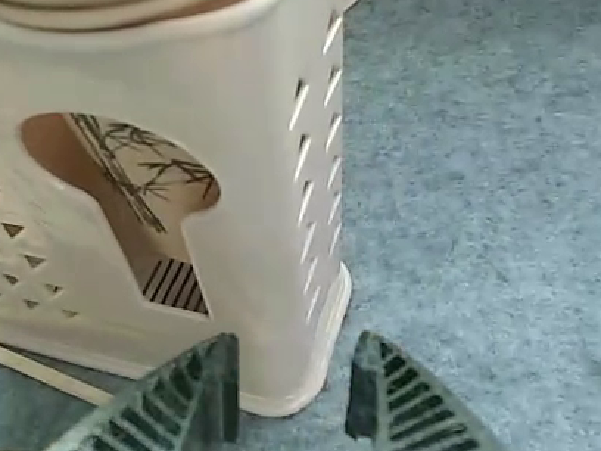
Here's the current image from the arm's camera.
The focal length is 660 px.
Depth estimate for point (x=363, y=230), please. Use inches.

Estimated at 11.1 in.

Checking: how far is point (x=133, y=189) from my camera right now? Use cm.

The camera is 16.4 cm from point (x=133, y=189).

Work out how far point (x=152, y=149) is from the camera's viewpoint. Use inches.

Approximately 5.8 in.

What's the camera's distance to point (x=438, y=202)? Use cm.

Close to 29.0 cm.

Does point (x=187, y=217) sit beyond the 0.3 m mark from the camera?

No.

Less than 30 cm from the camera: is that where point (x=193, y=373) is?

Yes.

